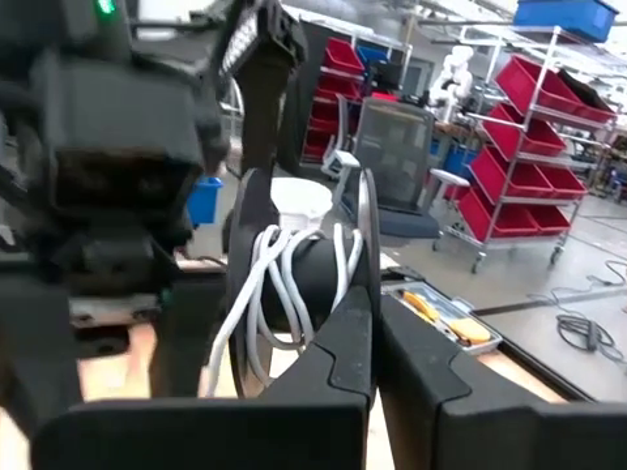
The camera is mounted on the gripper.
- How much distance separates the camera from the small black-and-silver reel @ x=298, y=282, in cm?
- 12.1 centimetres
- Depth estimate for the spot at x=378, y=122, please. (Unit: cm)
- 267.8 centimetres
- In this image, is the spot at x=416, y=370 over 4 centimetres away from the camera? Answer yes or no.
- Yes
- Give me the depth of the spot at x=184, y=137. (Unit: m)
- 0.147 metres
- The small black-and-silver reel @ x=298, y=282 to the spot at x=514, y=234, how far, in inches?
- 137.2 inches
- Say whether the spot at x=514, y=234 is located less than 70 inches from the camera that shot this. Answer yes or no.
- No
